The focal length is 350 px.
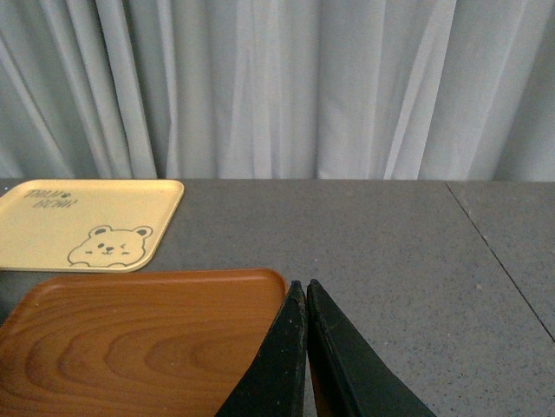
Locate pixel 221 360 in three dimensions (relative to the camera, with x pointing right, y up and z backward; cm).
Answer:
(-5.6, -14.5, -34.0)

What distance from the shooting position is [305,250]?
18.83 inches

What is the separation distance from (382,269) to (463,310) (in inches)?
3.97

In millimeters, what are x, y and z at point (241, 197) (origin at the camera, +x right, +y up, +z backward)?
(-62, 26, -594)

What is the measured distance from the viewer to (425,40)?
0.472m

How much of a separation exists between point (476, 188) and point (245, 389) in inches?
26.13

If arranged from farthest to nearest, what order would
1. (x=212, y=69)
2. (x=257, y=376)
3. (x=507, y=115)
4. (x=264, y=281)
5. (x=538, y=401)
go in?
(x=507, y=115) > (x=212, y=69) > (x=264, y=281) > (x=538, y=401) > (x=257, y=376)

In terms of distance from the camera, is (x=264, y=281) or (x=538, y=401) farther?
(x=264, y=281)

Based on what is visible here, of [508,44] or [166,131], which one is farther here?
[166,131]

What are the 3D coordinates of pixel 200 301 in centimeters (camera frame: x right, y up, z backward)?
(-9.0, -10.3, -40.2)

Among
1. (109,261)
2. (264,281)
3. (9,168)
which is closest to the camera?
(264,281)

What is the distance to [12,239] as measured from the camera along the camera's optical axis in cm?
50.9

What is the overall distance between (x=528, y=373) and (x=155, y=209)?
1.721ft

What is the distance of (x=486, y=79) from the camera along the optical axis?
1.675 feet

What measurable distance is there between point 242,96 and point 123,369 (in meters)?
0.408

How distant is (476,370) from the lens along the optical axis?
33.0cm

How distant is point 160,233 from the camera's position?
502 mm

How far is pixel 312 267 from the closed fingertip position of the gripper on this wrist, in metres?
0.355

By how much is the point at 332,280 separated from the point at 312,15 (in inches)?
14.97

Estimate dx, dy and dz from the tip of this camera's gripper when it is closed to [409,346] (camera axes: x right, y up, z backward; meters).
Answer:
(0.128, -0.115, -0.252)

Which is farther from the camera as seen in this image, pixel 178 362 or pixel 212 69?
pixel 212 69

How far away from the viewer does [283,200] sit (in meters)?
0.587

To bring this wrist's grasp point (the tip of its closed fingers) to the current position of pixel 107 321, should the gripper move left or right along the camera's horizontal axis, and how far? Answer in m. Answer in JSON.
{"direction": "left", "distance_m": 0.198}

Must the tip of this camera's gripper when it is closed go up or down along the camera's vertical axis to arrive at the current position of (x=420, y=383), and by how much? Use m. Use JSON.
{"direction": "down", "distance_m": 0.137}

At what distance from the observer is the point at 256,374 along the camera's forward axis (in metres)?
0.064

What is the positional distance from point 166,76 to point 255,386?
572 mm

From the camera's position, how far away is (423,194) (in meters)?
0.596
